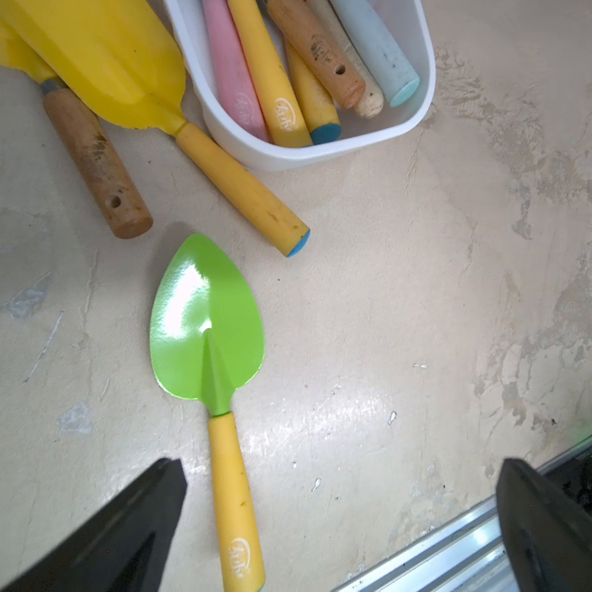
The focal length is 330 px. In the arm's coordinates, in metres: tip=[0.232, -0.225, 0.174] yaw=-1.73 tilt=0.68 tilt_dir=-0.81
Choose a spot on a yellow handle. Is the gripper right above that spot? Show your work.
Yellow handle: at (234, 494)
Where the gripper would land: (245, 376)
Error right in the image ≈ -0.009 m
Error up in the image ≈ -0.064 m
Image right, in the arm's axes = (cos(yaw), sin(yaw)) = (cos(-1.73), sin(-1.73)) = (-0.159, -0.987)
Image up, in the arm's axes = (-sin(yaw), cos(yaw)) = (0.987, -0.159)
Move = error right · image right + error up · image up = -0.009 · (-0.159, -0.987) + (-0.064) · (0.987, -0.159) = (-0.062, 0.019) m
New position = tip + move = (0.232, -0.225) + (-0.062, 0.019) = (0.170, -0.206) m
Length of the move = √((-0.062)² + 0.019²) = 0.065 m
Lined up (within 0.02 m)? 0.065 ≥ 0.02, so no
